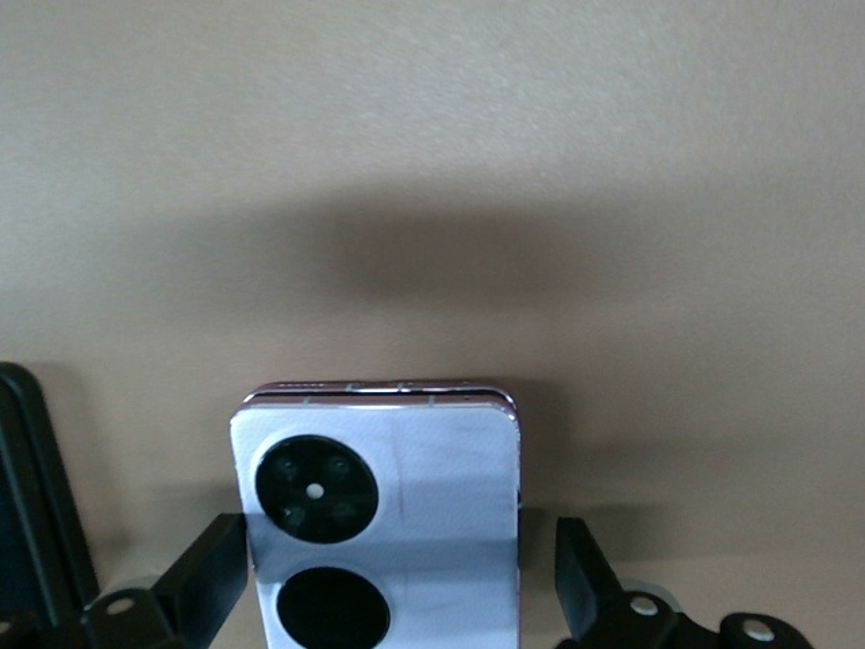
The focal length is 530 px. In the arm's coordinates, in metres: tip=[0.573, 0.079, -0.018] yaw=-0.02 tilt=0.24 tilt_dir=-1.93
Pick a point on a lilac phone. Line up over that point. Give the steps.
Lilac phone: pixel (385, 507)
Going straight down, the gripper lands at: (403, 528)
Error right in the image: about 0.000 m
Error up in the image: about 0.025 m
Image right, in the arm's axes = (cos(yaw), sin(yaw)) = (cos(-0.02), sin(-0.02)) = (1.000, -0.020)
Image up, in the arm's axes = (-sin(yaw), cos(yaw)) = (0.020, 1.000)
Move = error right * image right + error up * image up = 0.000 * (1.000, -0.020) + 0.025 * (0.020, 1.000) = (0.001, 0.025) m
Target = tip + move = (0.573, 0.079) + (0.001, 0.025) = (0.574, 0.104) m
Length of the move = sqrt(0.001^2 + 0.025^2) = 0.025 m
Already lined up (within 0.02 m)? 0.025 >= 0.02, so no
